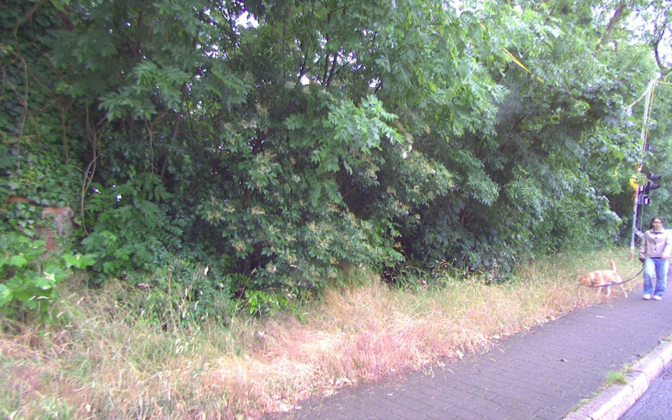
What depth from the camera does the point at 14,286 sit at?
3016mm

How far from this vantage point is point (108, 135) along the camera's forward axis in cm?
464

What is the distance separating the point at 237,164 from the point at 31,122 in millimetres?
1842

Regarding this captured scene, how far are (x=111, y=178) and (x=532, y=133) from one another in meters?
7.08

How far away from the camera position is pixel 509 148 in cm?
808

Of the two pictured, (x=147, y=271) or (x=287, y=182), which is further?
(x=287, y=182)

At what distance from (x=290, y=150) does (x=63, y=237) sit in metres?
2.37

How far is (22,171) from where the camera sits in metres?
3.75

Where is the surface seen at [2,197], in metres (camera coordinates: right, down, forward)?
(-2.71, -0.10, 3.51)

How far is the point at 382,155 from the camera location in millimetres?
5668

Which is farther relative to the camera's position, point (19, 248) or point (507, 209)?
point (507, 209)

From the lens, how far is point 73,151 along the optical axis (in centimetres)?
412

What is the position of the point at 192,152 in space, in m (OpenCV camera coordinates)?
(-1.50, -0.58, 4.64)

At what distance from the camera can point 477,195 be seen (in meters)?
6.83

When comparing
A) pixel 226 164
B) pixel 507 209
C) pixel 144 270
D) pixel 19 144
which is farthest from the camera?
pixel 507 209

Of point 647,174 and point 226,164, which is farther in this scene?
point 647,174

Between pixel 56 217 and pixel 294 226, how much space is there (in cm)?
257

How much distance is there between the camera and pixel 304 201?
5196 mm

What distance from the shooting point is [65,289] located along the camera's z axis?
376cm

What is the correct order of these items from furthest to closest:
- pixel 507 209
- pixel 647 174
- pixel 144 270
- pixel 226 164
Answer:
pixel 647 174 > pixel 507 209 > pixel 226 164 > pixel 144 270

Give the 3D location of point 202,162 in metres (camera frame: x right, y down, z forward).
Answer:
(-1.38, -0.47, 4.59)

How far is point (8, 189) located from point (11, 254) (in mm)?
647

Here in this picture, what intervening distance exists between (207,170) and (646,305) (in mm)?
7816
